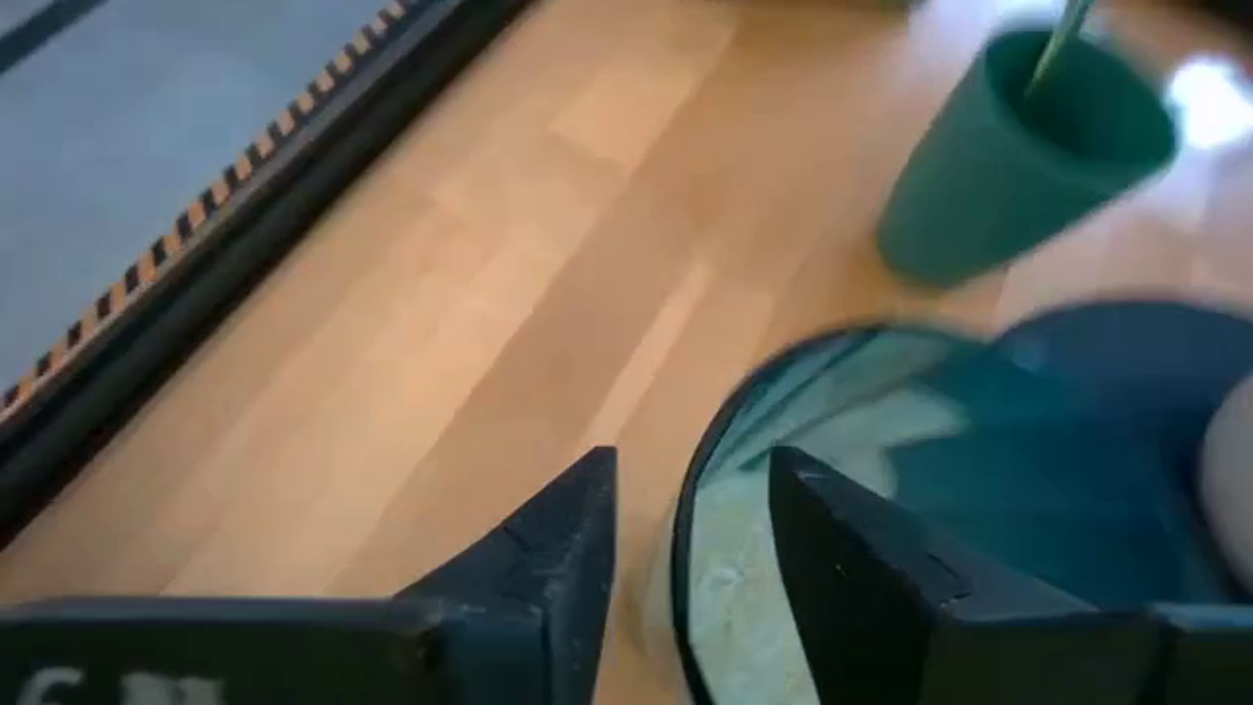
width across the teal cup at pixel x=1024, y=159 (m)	0.067
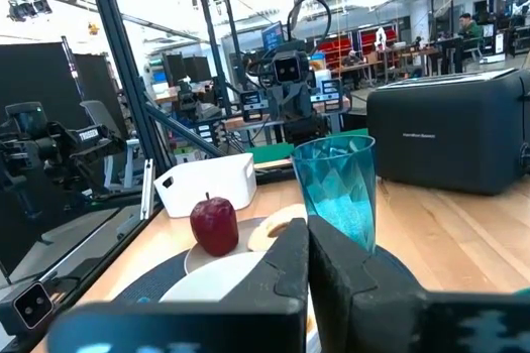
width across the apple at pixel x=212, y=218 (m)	0.084
